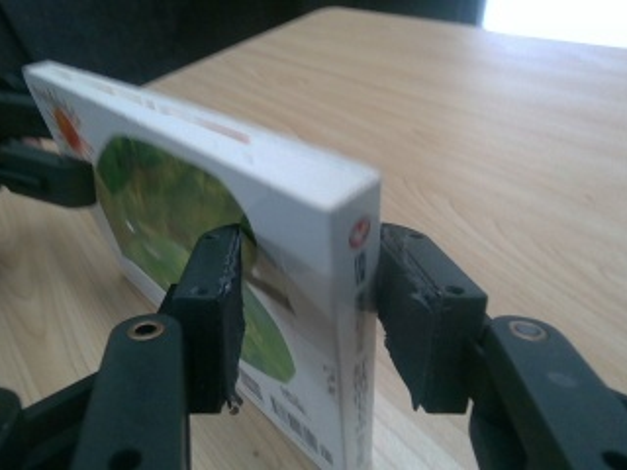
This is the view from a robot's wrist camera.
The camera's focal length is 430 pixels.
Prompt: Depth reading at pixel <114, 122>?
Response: Around 13.3 cm.

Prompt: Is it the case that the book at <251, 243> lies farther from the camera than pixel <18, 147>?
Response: No

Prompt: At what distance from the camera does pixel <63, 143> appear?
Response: Roughly 18.4 cm from the viewpoint.

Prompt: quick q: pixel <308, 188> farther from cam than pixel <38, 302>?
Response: No

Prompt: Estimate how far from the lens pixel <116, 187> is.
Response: 16.7 cm.

